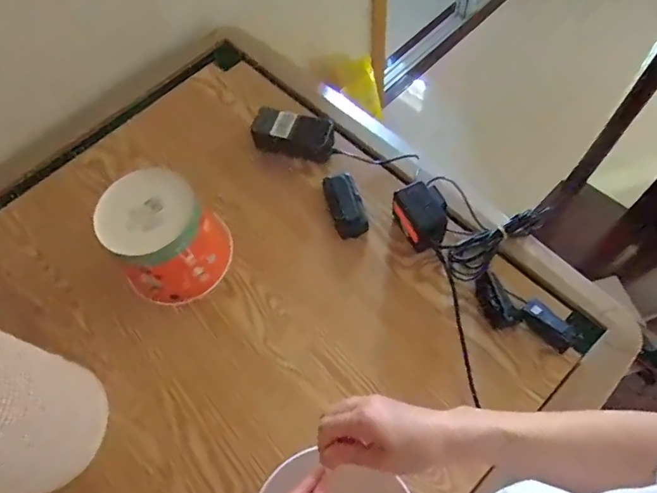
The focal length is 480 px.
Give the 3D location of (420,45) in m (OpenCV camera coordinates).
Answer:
(0.487, -1.067, 2.565)

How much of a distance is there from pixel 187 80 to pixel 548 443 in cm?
84.4

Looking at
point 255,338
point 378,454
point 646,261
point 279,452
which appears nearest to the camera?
point 378,454

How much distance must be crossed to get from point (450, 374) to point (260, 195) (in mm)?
387

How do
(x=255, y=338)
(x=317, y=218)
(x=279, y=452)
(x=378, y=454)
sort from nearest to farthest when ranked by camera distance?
1. (x=378, y=454)
2. (x=279, y=452)
3. (x=255, y=338)
4. (x=317, y=218)

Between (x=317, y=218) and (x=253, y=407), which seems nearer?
(x=253, y=407)

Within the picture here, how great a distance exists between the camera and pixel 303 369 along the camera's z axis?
0.65 metres

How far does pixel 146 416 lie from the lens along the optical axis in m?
0.64

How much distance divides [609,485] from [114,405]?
22.66 inches

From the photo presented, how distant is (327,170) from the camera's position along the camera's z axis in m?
0.79

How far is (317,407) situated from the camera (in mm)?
627

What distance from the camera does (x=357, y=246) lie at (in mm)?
738

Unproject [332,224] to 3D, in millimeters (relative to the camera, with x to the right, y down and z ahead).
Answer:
(7, -35, 747)

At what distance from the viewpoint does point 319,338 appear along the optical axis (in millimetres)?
679

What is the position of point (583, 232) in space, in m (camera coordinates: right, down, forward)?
(0.685, -0.038, 1.301)

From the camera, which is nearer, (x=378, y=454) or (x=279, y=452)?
(x=378, y=454)

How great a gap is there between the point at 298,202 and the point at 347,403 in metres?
0.39

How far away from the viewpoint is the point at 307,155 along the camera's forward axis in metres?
0.79

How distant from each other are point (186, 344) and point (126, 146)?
394 millimetres

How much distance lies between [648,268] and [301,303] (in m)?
1.08

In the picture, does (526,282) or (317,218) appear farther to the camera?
(317,218)

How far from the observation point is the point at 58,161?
2.621ft

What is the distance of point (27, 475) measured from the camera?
0.53 meters
